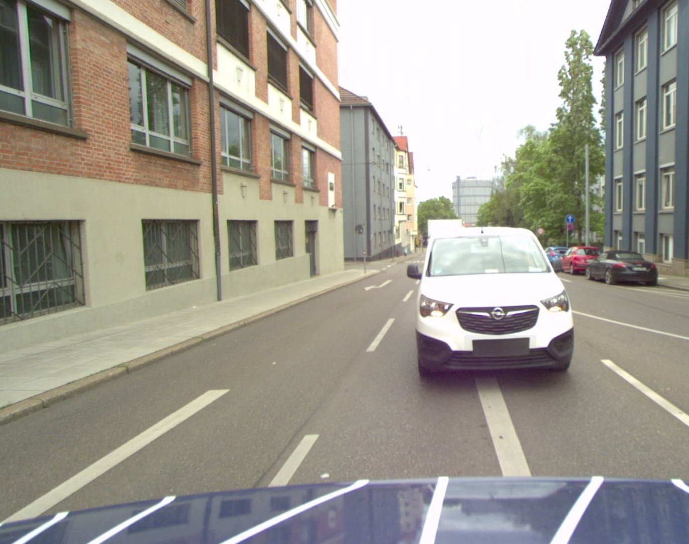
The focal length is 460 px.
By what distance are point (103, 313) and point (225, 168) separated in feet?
21.4

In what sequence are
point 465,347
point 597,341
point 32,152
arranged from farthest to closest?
1. point 32,152
2. point 597,341
3. point 465,347

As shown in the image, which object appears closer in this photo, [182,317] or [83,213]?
[83,213]

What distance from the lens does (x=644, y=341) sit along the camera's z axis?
683 centimetres

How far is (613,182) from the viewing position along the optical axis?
981 inches

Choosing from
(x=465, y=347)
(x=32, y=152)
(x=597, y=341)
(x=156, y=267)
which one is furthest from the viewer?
(x=156, y=267)

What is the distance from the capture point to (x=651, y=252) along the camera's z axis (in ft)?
65.7

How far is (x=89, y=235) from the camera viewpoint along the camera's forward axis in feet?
31.2

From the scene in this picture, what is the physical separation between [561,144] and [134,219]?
3647 centimetres

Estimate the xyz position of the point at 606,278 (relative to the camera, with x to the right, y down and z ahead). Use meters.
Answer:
(10.20, 0.27, 16.07)

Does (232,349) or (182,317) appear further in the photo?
(182,317)

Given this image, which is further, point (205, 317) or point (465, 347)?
point (205, 317)

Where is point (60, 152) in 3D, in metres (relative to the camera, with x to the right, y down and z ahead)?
(-4.64, -2.07, 8.95)

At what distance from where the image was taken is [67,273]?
9.46 metres

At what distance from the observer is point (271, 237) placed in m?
17.9

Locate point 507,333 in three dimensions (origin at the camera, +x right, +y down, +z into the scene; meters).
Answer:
(1.67, 0.63, 4.43)

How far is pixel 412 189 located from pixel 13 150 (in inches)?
2831

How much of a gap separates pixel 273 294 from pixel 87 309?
7729 millimetres

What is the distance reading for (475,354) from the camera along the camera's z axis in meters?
4.43

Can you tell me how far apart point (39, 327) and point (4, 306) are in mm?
611

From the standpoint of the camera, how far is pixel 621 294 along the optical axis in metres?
13.6

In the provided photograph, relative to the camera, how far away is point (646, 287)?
1568cm

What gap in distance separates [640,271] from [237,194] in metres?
14.1
